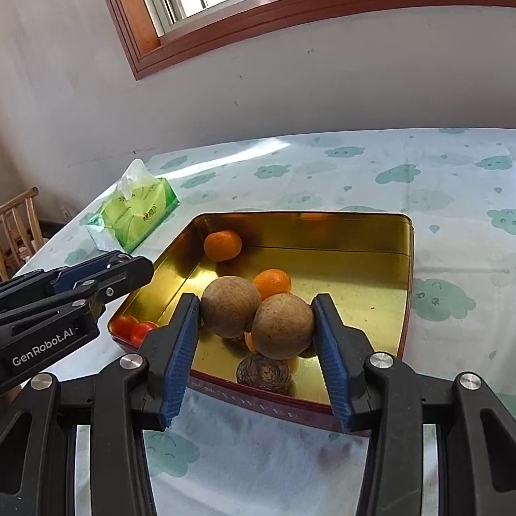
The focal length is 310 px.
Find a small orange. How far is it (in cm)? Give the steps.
Location: (221, 246)
Endpoints: (204, 249), (241, 242)
Span in the image = √((241 − 204)² + (249 − 242)²) = 38 px
Physical span ≈ 4.2 cm
Distance = focal length × physical span / span in the image = 310 × 4.2 / 38 = 34.3 cm
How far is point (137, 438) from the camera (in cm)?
5.3
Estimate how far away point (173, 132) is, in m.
0.939
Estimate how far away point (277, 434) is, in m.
0.179
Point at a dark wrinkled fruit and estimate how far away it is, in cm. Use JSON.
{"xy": [261, 372], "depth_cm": 19.9}
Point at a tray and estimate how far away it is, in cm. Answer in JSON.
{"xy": [348, 256], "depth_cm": 29.9}
